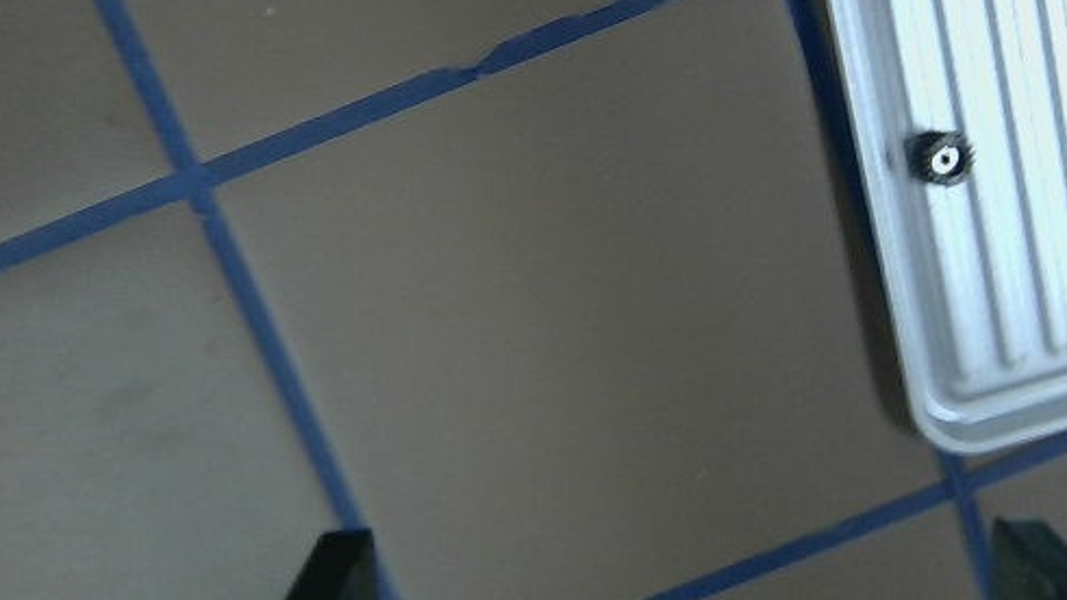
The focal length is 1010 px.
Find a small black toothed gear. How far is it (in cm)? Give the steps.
Location: (942, 155)
Opposite edges: (909, 158), (972, 158)
Size in the image = 972 − 909 = 63 px
Physical size ≈ 2.4 cm
Distance from the camera = focal length × physical size / size in the image = 1010 × 2.4 / 63 = 38.5 cm
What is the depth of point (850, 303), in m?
0.42
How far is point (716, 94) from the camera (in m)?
0.40
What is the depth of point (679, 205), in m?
0.41
